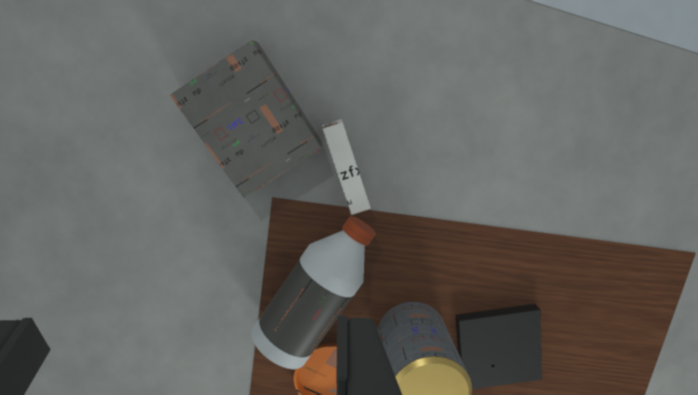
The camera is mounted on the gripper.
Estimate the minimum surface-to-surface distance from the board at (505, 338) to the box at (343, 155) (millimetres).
162 millimeters.
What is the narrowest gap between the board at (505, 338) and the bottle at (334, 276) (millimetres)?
121 millimeters.
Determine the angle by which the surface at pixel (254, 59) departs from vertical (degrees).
90 deg.
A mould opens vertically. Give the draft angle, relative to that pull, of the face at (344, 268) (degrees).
58 deg.
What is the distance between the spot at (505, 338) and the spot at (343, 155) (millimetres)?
271 millimeters.
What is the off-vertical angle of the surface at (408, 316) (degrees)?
0 deg.
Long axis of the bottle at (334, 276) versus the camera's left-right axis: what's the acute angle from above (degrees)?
56 deg.
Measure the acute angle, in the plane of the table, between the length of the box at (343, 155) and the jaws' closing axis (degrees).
72 deg.
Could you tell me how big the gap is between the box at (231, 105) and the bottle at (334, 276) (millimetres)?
70 millimeters.
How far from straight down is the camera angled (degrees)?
16 deg.
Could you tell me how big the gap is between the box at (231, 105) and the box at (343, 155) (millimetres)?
5 millimeters.
